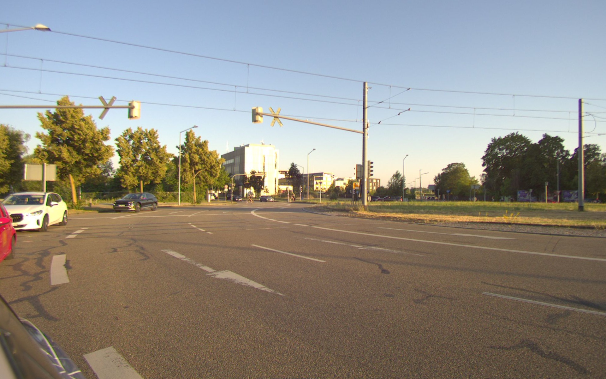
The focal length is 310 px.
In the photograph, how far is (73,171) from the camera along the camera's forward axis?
1049 inches

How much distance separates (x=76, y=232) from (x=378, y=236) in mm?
11482

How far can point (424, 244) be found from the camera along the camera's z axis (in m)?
8.73

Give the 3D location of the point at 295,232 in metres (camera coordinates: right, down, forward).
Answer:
(-0.11, 1.56, 11.33)

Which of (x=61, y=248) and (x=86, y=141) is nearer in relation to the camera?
(x=61, y=248)

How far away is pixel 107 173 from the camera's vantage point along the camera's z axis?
1577 inches

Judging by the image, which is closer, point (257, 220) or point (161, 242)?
point (161, 242)

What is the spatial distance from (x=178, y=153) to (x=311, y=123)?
31.9m

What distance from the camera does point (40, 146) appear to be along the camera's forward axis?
25902 millimetres

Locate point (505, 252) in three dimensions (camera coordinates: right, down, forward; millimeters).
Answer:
(4950, 1497, 7525)

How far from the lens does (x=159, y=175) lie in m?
37.4

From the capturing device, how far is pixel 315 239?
9873 mm

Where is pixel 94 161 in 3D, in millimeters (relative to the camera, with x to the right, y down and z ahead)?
(-18041, -2345, 27923)

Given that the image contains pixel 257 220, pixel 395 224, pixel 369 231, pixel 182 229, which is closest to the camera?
pixel 369 231

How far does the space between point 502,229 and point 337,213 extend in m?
10.3

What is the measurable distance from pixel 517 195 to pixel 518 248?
82.5m

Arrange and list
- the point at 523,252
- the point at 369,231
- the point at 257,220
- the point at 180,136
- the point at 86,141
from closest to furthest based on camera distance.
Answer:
the point at 523,252 < the point at 369,231 < the point at 257,220 < the point at 86,141 < the point at 180,136

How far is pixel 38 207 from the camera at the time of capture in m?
12.4

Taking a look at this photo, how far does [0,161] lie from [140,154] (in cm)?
1163

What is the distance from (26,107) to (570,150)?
95984 mm

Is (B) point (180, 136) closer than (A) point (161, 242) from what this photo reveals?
No

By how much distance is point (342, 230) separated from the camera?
12.2 meters

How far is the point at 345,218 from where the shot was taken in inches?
709
